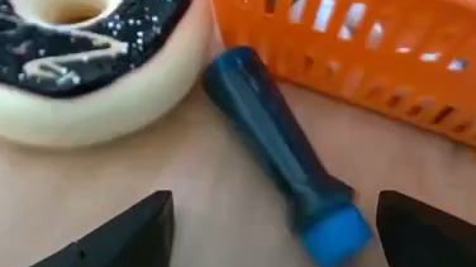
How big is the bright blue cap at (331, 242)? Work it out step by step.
Real size ≈ 1.6 cm
Edges: (313, 257), (363, 218)
Size in the image = √((363 - 313)² + (257 - 218)²) = 63 px
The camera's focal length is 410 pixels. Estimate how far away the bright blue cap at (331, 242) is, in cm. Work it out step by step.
Depth = focal length · real size / size in the image = 410 · 1.6 / 63 = 10.4 cm
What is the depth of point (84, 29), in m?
0.107
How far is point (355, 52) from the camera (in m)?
0.109
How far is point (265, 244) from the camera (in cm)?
11.0
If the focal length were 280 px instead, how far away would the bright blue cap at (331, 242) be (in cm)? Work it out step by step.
Depth = focal length · real size / size in the image = 280 · 1.6 / 63 = 7.1 cm
